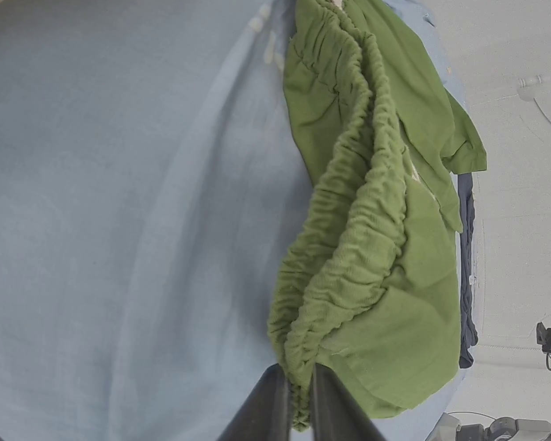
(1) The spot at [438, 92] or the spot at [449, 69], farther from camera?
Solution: The spot at [449, 69]
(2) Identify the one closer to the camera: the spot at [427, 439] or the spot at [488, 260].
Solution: The spot at [427, 439]
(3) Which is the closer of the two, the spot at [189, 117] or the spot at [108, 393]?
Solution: The spot at [108, 393]
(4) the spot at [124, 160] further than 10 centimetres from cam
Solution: No
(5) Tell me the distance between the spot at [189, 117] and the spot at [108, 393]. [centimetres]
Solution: 9.8 centimetres
